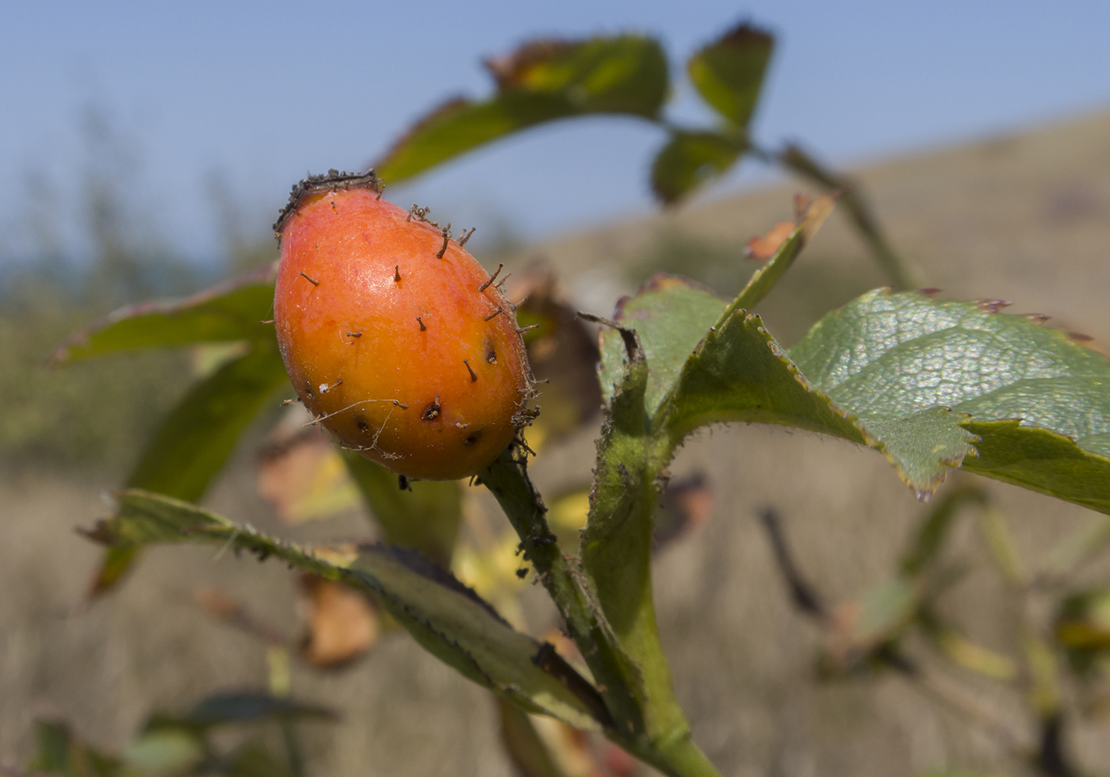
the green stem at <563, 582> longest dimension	17 millimetres
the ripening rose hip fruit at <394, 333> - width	12 millimetres
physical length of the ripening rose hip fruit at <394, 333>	17 millimetres
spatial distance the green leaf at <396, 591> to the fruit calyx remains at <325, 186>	23 millimetres
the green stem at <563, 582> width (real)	2 millimetres
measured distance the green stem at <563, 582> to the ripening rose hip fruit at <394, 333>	17 millimetres
